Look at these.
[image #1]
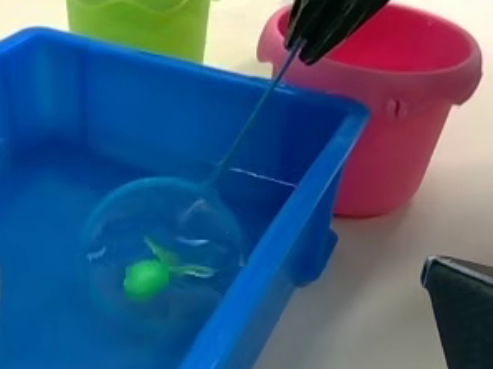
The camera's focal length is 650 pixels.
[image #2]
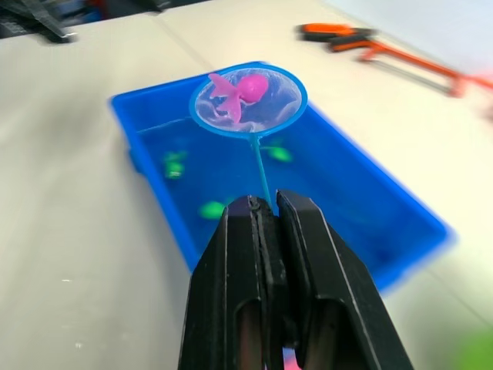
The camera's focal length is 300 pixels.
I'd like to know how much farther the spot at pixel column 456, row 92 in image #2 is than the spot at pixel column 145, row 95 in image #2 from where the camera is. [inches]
Approximately 7.0 inches.

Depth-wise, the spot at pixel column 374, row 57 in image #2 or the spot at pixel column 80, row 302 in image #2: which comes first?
The spot at pixel column 80, row 302 in image #2.

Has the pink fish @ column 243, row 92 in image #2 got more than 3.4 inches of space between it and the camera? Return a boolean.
True

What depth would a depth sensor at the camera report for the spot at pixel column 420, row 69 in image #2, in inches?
Approximately 22.3 inches.

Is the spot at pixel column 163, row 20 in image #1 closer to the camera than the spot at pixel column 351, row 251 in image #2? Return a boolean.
False

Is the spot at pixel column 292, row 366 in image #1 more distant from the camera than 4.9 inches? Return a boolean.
True

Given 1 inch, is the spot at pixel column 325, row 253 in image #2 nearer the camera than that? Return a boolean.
False

